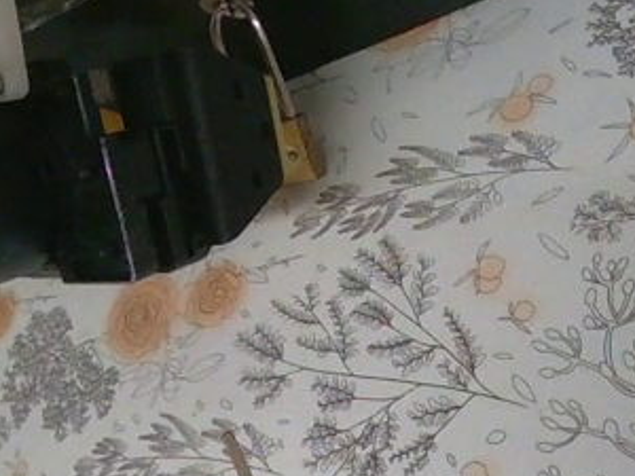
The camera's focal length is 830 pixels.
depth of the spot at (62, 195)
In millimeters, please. about 243mm
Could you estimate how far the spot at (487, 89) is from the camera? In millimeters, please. about 310mm
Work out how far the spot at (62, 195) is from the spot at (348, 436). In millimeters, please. about 124mm
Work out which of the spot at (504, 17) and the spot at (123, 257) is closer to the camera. the spot at (123, 257)
